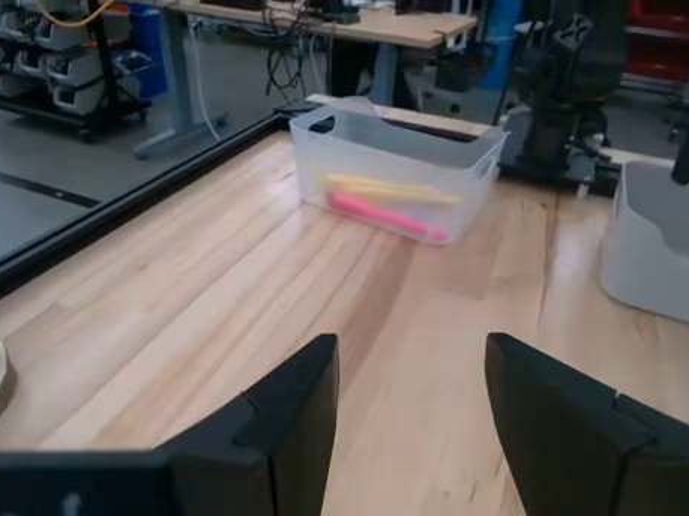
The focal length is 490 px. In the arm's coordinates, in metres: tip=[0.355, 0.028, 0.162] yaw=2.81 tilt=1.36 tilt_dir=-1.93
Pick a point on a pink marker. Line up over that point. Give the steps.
Pink marker: pixel (346, 203)
Where the gripper would land: below the image
Error right in the image ≈ -0.023 m
Error up in the image ≈ 0.375 m
Image right, in the arm's axes = (cos(yaw), sin(yaw)) = (cos(2.81), sin(2.81)) = (-0.946, 0.326)
Image up, in the arm's axes = (-sin(yaw), cos(yaw)) = (-0.326, -0.946)
Move = error right × image right + error up × image up = -0.023 × (-0.946, 0.326) + 0.375 × (-0.326, -0.946) = (-0.100, -0.362) m
New position = tip + move = (0.355, 0.028) + (-0.100, -0.362) = (0.255, -0.334) m
Length of the move = √((-0.100)² + (-0.362)²) = 0.376 m
Lined up before moving (within 0.02 m)? 0.376 ≥ 0.02, so no
